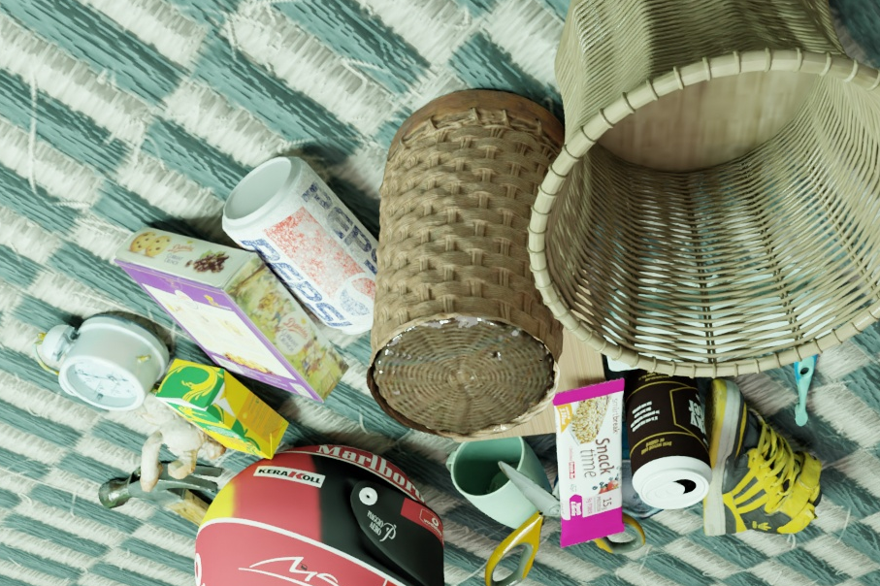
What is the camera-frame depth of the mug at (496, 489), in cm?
94.1
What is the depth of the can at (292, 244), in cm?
69.2
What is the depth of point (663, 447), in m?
0.79
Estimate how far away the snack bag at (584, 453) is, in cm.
85.4
